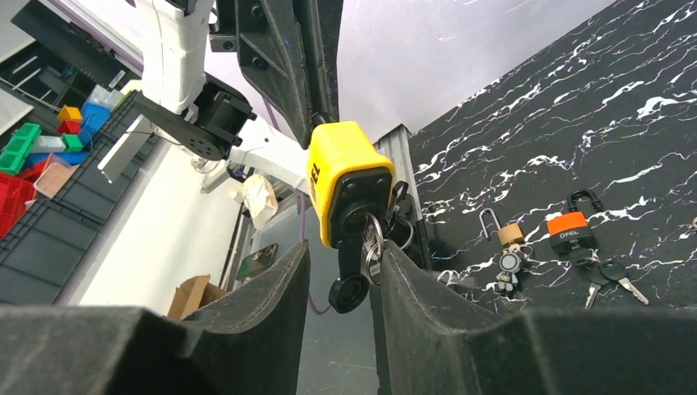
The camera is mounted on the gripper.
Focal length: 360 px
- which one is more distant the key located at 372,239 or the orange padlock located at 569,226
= orange padlock
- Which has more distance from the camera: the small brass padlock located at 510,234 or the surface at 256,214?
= surface at 256,214
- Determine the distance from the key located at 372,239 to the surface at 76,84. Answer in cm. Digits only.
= 348.7
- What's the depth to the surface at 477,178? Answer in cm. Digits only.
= 59.9
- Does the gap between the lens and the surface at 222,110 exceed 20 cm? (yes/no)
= Yes.
